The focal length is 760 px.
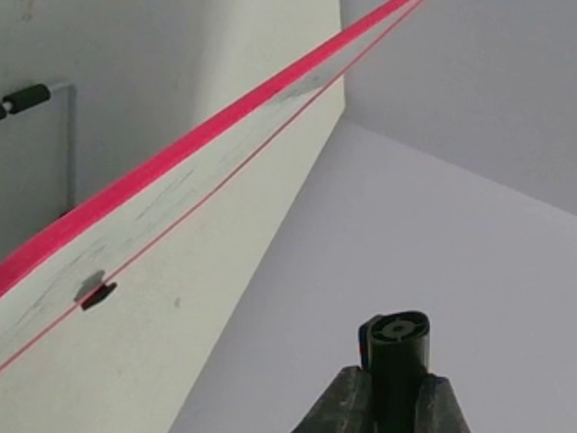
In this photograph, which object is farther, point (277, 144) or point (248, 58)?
point (277, 144)

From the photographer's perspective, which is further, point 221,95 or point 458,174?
point 458,174

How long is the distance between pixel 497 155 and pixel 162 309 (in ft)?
1.631

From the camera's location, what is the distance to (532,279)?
999 mm

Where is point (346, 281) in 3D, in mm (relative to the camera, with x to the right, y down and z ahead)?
(80, 87, 1021)

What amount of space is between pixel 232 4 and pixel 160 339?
1.103ft

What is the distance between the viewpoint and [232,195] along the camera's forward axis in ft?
2.683

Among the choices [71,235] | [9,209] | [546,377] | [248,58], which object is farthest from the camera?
[546,377]

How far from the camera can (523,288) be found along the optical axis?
0.996m

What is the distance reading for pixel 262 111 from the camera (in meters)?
0.309

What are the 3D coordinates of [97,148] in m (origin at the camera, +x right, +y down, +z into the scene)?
(-0.127, -0.045, 0.556)

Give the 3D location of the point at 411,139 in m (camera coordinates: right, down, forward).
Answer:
(0.176, -0.108, 1.078)

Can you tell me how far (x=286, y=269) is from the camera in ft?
3.383

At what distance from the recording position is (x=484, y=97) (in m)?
0.908

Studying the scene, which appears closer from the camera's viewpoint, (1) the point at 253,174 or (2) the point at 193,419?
(1) the point at 253,174

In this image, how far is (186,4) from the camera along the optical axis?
59.1cm

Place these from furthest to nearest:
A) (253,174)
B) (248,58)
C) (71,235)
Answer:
(253,174) > (248,58) > (71,235)

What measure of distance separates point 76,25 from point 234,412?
1.940 ft

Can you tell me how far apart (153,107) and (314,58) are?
0.994ft

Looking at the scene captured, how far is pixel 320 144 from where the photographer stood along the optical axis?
1.041 m

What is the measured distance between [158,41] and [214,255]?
1.022 feet

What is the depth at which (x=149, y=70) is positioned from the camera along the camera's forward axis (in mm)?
578

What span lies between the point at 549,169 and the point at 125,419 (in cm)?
59.7
